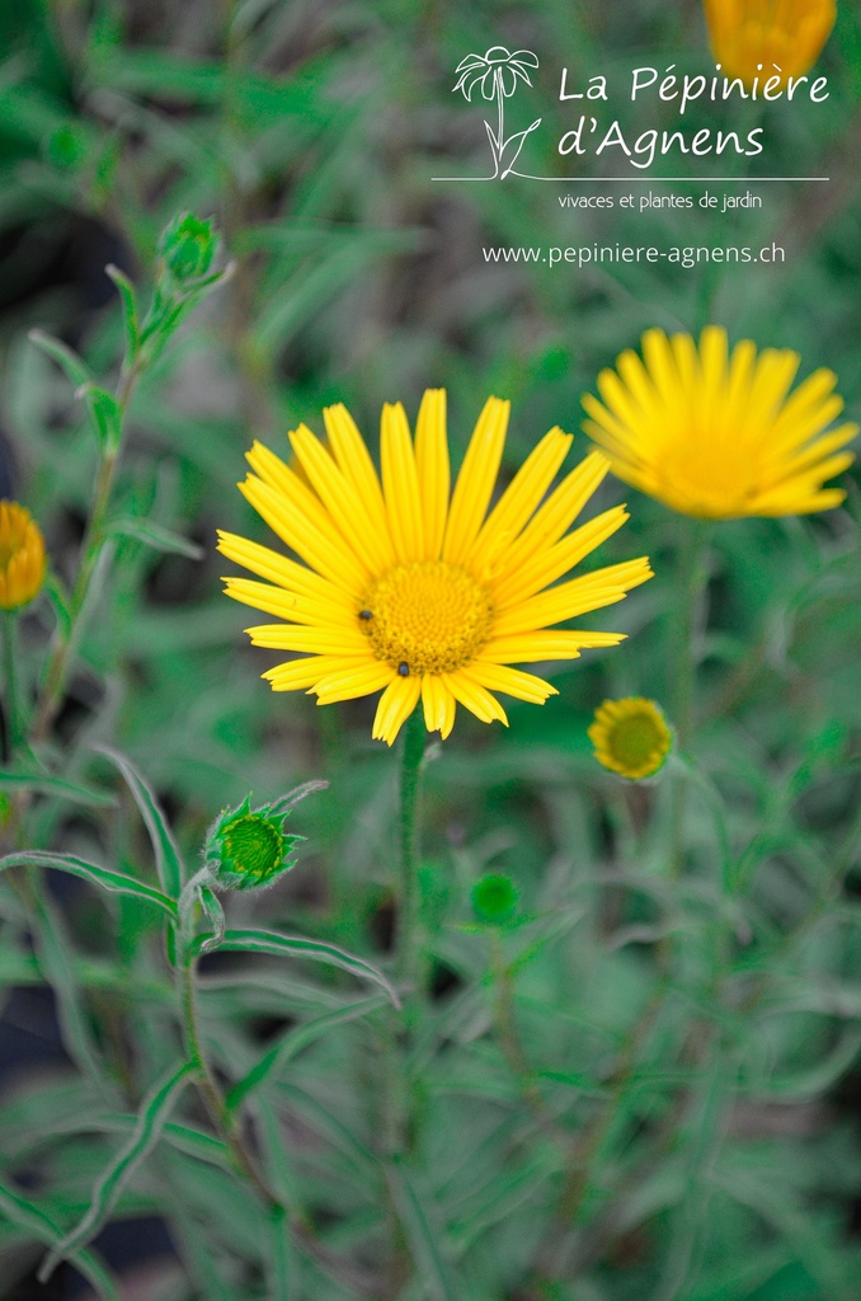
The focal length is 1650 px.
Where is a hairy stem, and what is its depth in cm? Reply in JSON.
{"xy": [85, 566], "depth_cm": 19.8}
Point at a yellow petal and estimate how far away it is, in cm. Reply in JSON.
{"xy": [433, 470], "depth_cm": 20.6}
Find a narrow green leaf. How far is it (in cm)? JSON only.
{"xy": [122, 1166], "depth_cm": 17.7}
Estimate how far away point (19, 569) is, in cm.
18.7
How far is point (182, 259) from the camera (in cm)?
18.7
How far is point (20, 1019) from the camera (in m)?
0.289
